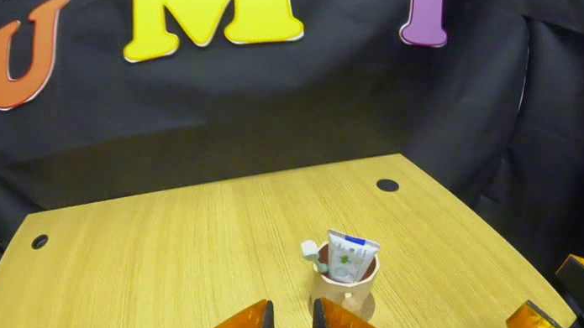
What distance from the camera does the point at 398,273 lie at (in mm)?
321

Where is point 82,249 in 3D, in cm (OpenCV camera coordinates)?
(-39.6, 16.6, 36.7)

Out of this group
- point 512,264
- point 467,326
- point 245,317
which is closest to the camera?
point 245,317

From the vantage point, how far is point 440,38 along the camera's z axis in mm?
442

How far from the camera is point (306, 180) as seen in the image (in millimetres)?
544

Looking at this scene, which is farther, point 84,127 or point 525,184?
point 525,184

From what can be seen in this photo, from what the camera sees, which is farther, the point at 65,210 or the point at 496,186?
the point at 496,186

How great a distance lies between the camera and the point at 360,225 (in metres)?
0.418

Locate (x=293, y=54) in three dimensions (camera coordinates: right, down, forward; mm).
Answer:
(2, -216, 431)

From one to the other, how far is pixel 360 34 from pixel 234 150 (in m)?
0.342

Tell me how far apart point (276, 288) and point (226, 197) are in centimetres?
24.3

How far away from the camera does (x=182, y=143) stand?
47.4cm

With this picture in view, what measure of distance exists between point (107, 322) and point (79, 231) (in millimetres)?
254

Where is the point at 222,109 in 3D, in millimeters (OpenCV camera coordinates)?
(-123, -113, 461)

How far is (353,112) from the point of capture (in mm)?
515

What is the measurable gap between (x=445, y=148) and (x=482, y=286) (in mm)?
426

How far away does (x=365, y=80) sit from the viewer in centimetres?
48.0

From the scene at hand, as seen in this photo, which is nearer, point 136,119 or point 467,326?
point 467,326

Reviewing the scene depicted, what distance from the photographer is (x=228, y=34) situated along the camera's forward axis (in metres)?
0.391

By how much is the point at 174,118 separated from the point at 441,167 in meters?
0.640

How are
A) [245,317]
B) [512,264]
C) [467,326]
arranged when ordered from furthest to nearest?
1. [512,264]
2. [467,326]
3. [245,317]

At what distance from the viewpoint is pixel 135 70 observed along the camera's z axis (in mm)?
389

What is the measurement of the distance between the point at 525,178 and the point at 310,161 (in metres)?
0.632
